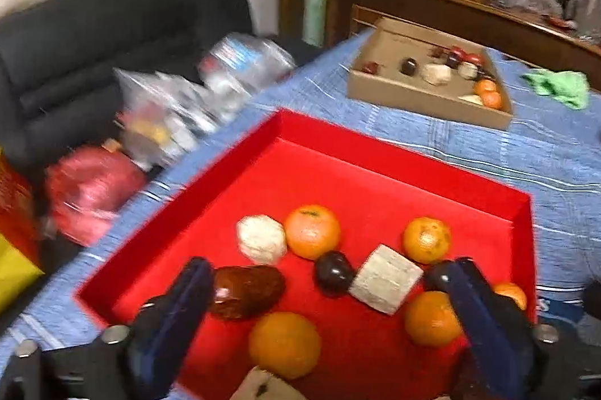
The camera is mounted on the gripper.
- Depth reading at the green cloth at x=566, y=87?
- ~53 centimeters.
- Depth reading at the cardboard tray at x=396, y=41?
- ~63 centimeters.
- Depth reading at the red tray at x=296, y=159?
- ~31 centimeters.
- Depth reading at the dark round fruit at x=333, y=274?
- ~19 centimeters.
